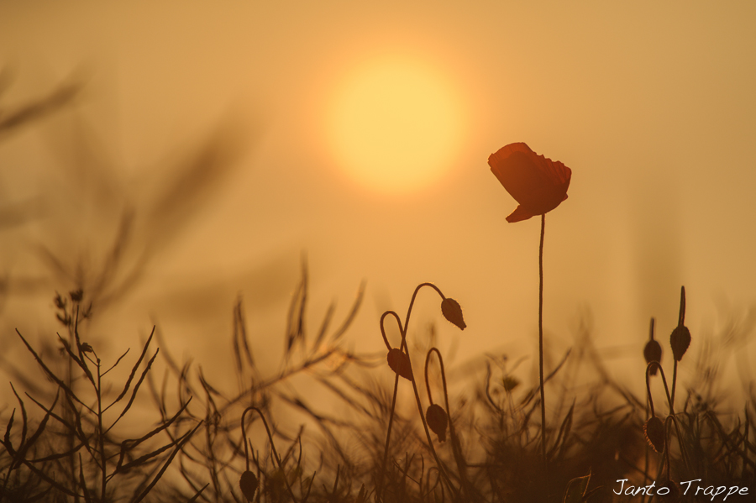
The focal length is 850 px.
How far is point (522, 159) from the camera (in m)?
0.606
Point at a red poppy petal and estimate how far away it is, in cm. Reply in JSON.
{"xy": [517, 174], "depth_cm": 60.8}
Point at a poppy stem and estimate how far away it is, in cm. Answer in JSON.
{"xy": [541, 342], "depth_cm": 50.8}
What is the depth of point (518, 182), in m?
0.607
